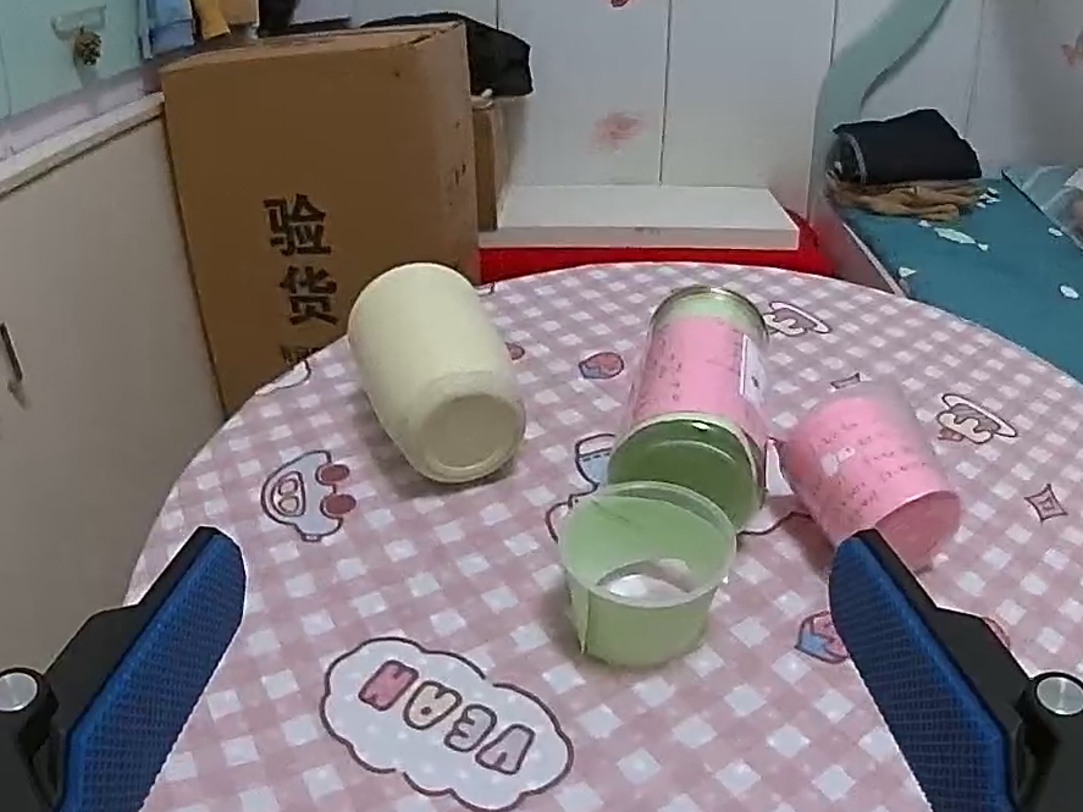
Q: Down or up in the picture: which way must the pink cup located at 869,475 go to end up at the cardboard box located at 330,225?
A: up
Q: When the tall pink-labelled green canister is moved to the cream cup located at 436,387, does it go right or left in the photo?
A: left
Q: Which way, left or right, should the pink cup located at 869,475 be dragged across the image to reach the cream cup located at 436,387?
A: left
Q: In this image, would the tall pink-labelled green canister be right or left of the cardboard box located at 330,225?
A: right
